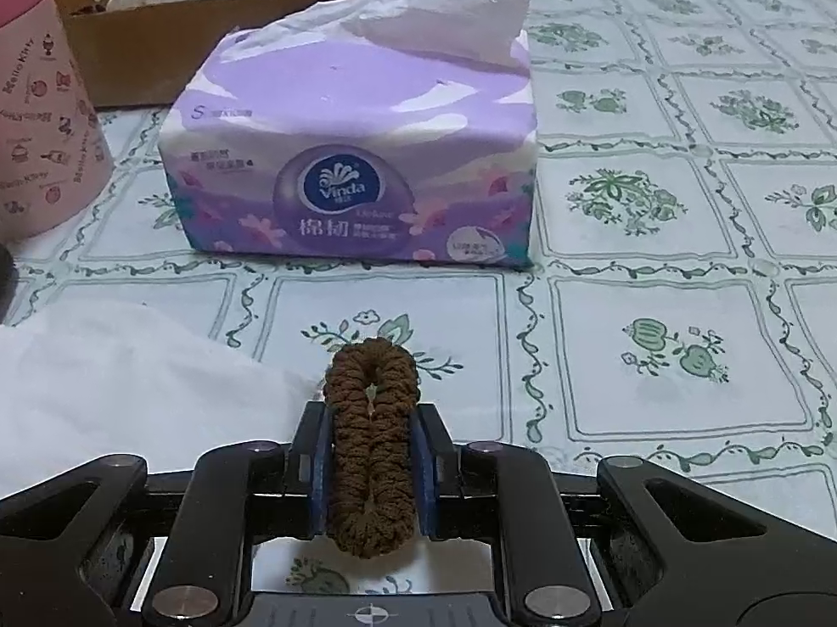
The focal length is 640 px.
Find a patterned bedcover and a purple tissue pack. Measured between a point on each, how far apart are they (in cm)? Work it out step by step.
Patterned bedcover: at (784, 290), depth ≈ 20.8 cm
Purple tissue pack: at (327, 148), depth ≈ 21.1 cm
Offset across the image ≈ 18.1 cm
Depth offset = 21.1 - 20.8 = 0.3 cm
Distance = √(offset across the image² + depth offset²) = √(18.1² + 0.3²) = 18.1 cm
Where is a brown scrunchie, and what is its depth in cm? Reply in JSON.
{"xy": [373, 489], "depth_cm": 12.6}
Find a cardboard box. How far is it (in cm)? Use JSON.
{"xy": [138, 57], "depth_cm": 34.1}
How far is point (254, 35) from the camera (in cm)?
25.4
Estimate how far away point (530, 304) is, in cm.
21.7
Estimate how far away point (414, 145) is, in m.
0.204
